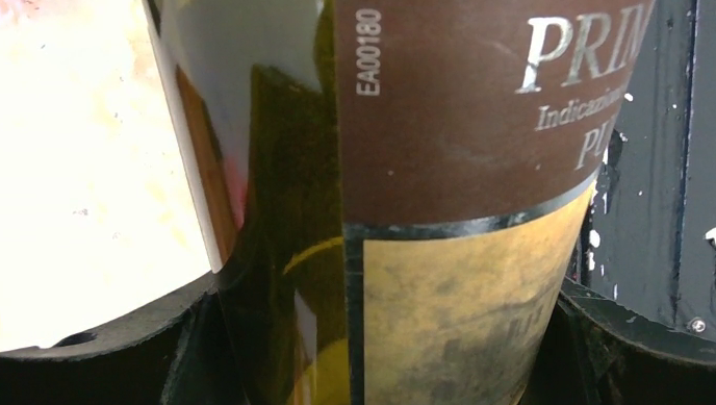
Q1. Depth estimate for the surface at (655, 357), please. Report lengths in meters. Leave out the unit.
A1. 0.060

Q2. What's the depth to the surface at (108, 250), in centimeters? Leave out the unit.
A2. 30.4

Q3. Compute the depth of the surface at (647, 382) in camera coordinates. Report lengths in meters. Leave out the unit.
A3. 0.062

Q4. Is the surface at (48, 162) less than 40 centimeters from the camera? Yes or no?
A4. yes

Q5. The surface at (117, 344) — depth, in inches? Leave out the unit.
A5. 2.8

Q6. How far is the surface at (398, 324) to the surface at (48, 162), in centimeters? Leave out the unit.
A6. 30.6

